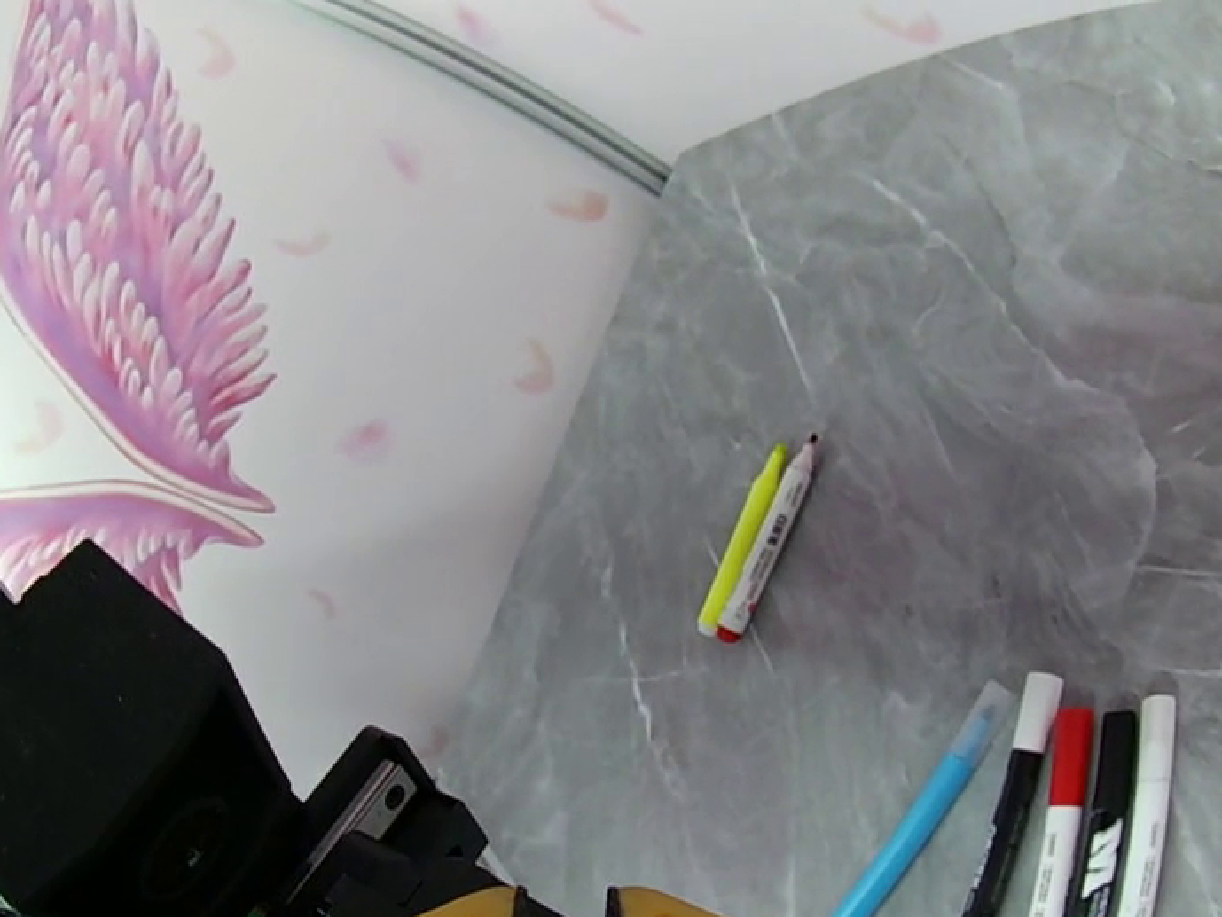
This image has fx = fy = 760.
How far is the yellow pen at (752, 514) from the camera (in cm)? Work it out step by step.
Physical size: about 12.2 cm
Endpoints: (702, 631), (782, 446)
Size in pixels = sqrt((782 - 702)^2 + (631 - 446)^2) = 202 px
Depth = focal length * physical size / size in pixels = 760 * 12.2 / 202 = 45.9 cm
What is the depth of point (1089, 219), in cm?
28.2
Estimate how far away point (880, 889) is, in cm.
27.9
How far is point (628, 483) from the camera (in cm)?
59.5
